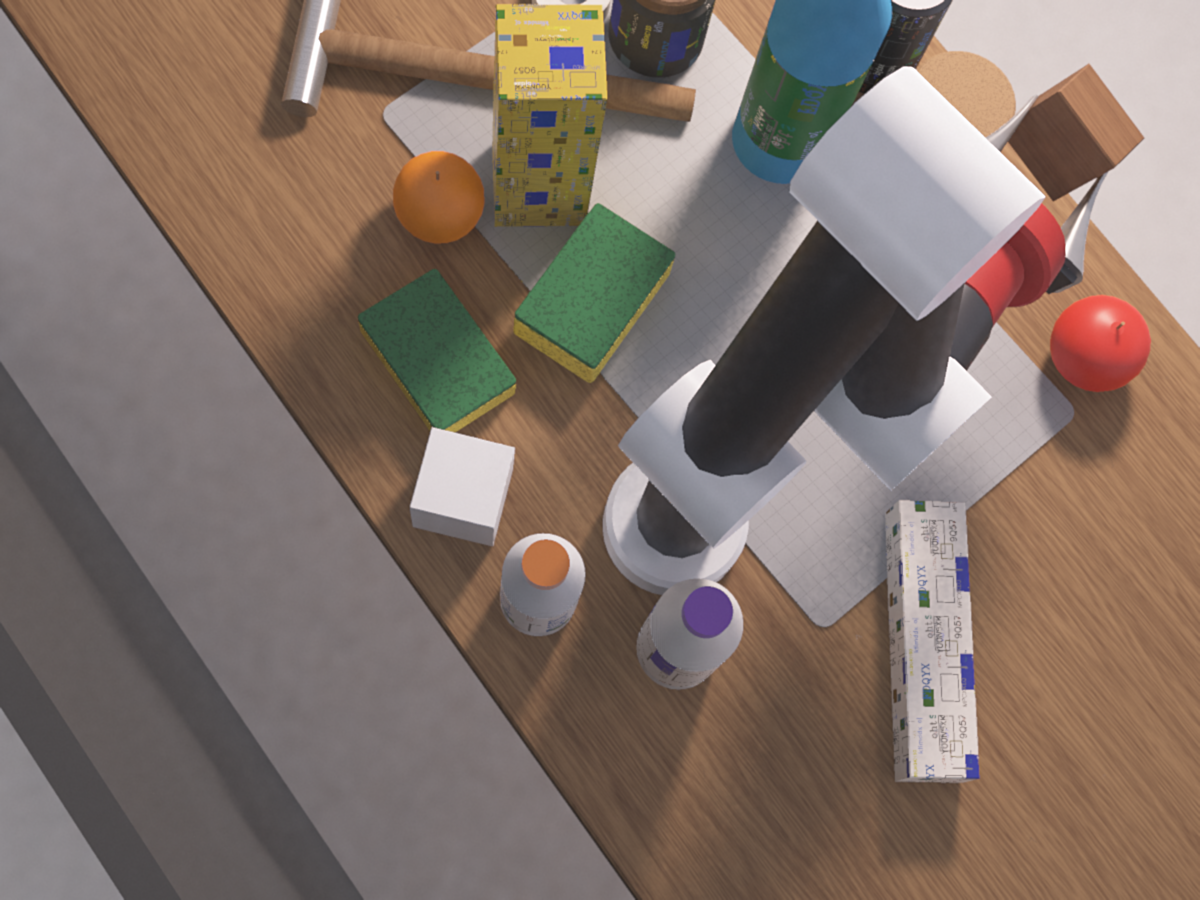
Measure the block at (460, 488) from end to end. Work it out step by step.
Real size ≈ 7.1 cm
Edges: (449, 535), (473, 438)
Size in pixels = √((473 - 449)² + (535 - 438)²) = 100 px
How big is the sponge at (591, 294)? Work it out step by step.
Real size ≈ 11.3 cm
Edges: (548, 355), (638, 228)
Size in pixels = √((638 - 548)² + (355 - 228)²) = 156 px
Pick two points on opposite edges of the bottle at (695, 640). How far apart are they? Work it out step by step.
Real size ≈ 5.5 cm
Edges: (657, 602), (719, 664)
Size in pixels = √((719 - 657)² + (664 - 602)²) = 88 px
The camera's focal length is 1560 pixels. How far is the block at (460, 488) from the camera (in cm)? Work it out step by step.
Distance = focal length × real size / size in pixels = 1560 × 7.1 / 100 = 110.8 cm
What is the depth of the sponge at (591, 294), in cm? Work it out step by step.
Distance = focal length × real size / size in pixels = 1560 × 11.3 / 156 = 113.0 cm
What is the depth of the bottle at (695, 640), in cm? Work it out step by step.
Distance = focal length × real size / size in pixels = 1560 × 5.5 / 88 = 97.5 cm
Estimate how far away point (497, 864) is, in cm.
182.3
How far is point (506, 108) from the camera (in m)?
0.99
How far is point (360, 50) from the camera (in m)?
1.17
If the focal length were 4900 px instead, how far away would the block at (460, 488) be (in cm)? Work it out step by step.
Distance = focal length × real size / size in pixels = 4900 × 7.1 / 100 = 347.9 cm
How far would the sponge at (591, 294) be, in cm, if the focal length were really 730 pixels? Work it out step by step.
Distance = focal length × real size / size in pixels = 730 × 11.3 / 156 = 52.9 cm
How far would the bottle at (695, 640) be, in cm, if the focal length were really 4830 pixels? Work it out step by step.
Distance = focal length × real size / size in pixels = 4830 × 5.5 / 88 = 301.9 cm
